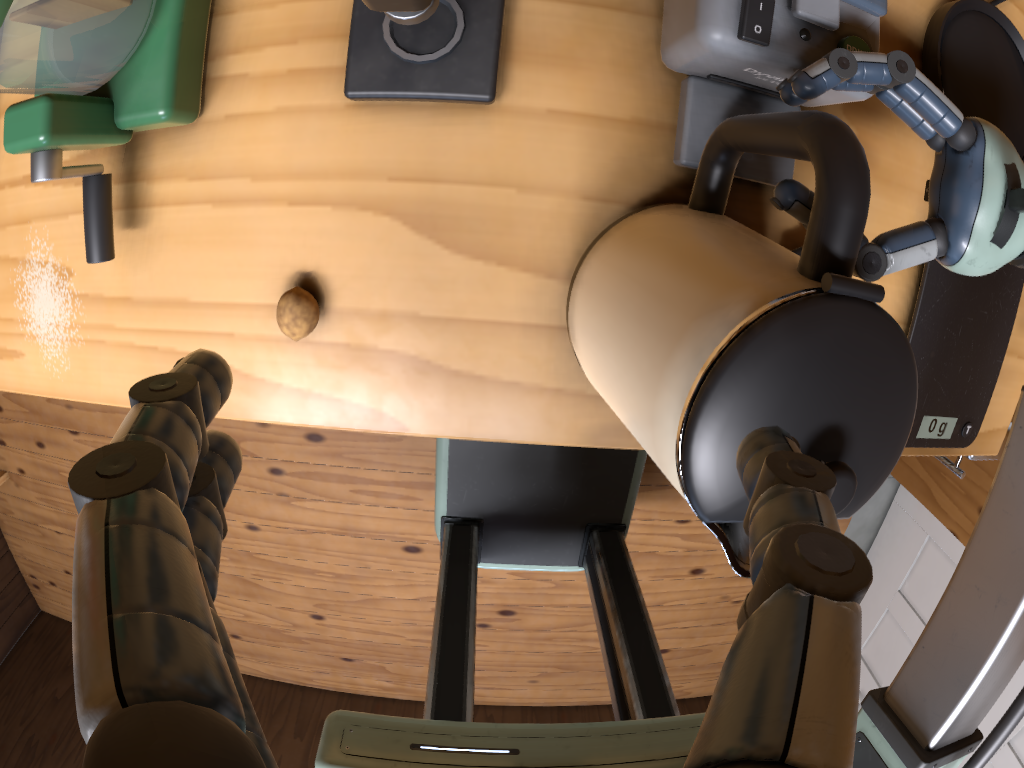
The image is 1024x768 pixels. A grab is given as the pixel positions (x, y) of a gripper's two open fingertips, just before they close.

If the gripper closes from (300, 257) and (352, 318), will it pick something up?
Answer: No

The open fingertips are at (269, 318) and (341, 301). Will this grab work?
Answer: Yes

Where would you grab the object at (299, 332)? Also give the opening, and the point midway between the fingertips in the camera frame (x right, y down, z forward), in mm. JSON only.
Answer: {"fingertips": [[274, 311], [334, 306]], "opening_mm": 48, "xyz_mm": [-151, -54, 357]}

